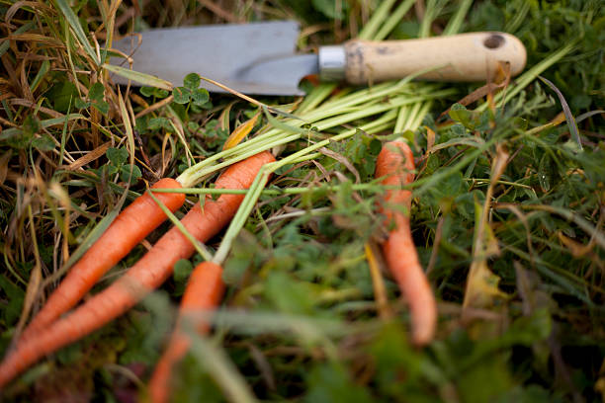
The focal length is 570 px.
(1) Compute the real length of the garden trowel.
Solution: 0.299 meters.
(2) Jaw opening for the wooden handle?
Solution: 0.030 meters.
(3) Need to know how long the wooden handle is before moving on.
Solution: 0.129 meters.
(4) Which is nearest the camera out of the wooden handle and the carrot @ <402, 241>?
Solution: The carrot.
(5) which one is more distant the thin green stalk @ <285, 192> or the garden trowel
Solution: The garden trowel.
